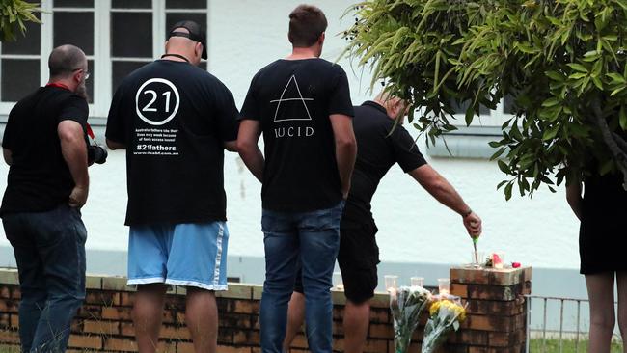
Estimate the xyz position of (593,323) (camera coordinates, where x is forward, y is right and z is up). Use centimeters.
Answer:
(1423, 137, -72)

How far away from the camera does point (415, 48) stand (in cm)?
1116

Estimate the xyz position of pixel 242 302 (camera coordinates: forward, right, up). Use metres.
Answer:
(16.52, -0.40, -0.72)

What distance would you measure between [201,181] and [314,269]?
0.71 meters

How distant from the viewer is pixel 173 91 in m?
14.1

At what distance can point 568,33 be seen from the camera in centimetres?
1002

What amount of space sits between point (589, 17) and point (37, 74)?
1565 centimetres

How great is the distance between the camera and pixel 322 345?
14.0m

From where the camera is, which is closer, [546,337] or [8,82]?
[546,337]

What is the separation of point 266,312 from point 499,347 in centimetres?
230

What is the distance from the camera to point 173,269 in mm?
13953

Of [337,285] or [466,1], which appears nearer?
[466,1]

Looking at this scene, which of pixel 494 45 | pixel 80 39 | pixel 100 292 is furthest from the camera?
pixel 80 39

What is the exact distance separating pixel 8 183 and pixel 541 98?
17.7 ft

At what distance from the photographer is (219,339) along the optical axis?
16625 mm

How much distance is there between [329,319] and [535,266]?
9.02 meters

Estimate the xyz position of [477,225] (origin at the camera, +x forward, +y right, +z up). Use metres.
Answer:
(16.05, 0.90, -0.27)

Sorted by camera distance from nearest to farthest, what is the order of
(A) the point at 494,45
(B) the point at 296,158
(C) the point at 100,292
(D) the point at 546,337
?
(A) the point at 494,45 → (B) the point at 296,158 → (C) the point at 100,292 → (D) the point at 546,337

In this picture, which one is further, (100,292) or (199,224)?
(100,292)

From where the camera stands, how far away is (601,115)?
35.1 feet

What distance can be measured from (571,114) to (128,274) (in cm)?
429

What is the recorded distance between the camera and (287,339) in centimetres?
1591

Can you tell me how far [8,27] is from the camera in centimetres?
1329
